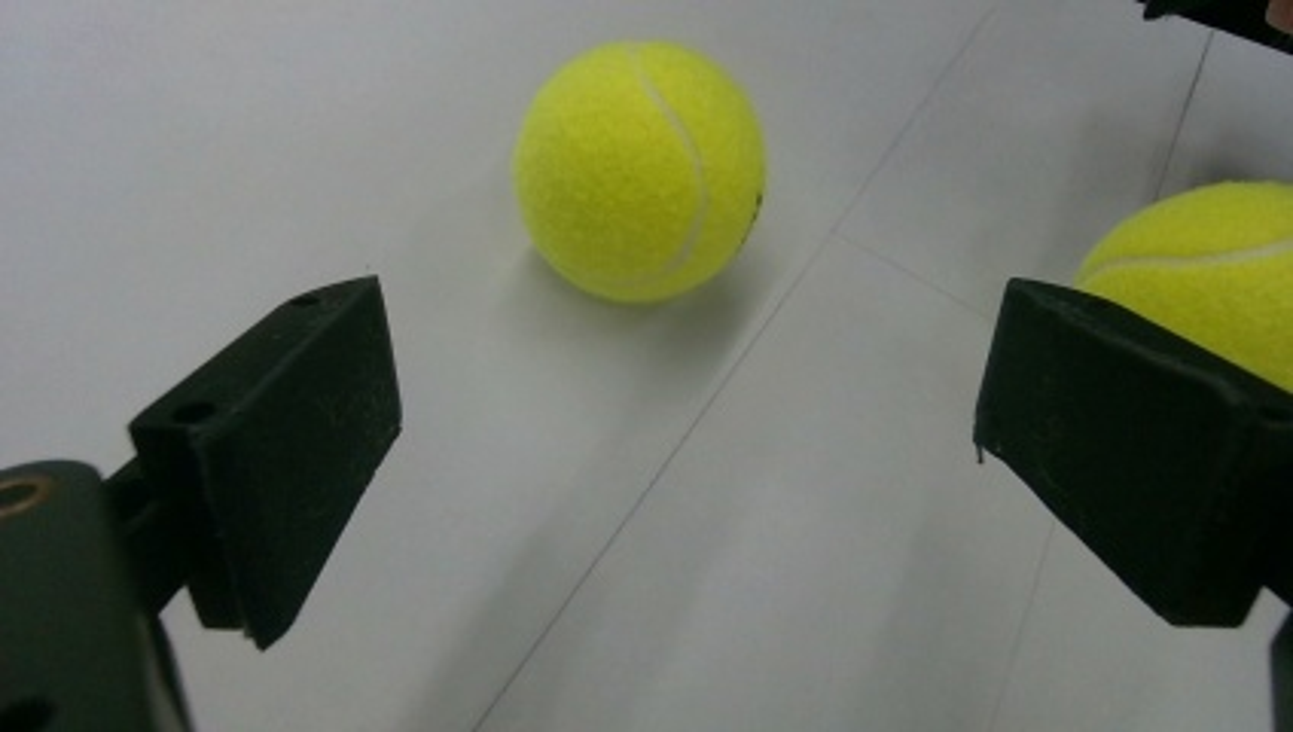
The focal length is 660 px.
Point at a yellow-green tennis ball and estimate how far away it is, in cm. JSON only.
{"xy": [638, 144], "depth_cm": 14.5}
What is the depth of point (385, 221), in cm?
20.4
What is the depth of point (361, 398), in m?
0.085
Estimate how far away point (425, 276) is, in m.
0.194
